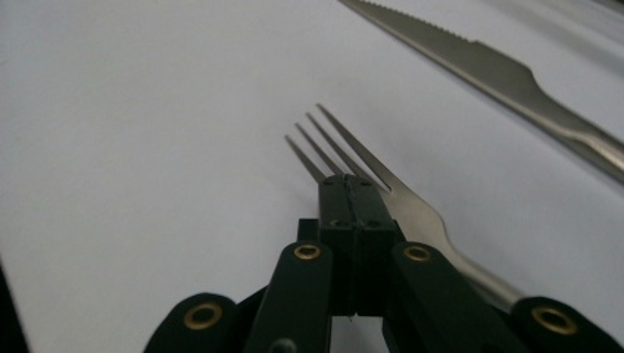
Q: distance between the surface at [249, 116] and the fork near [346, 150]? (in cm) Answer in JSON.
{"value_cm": 4.7}
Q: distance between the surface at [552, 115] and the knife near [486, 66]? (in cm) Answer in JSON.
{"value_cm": 3.2}
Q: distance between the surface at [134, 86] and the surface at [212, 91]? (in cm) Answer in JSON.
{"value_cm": 4.2}
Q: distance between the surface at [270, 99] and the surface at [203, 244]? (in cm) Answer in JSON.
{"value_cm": 6.7}
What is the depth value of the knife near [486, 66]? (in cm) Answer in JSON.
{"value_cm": 13.3}
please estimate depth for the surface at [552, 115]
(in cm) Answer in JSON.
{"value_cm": 12.0}
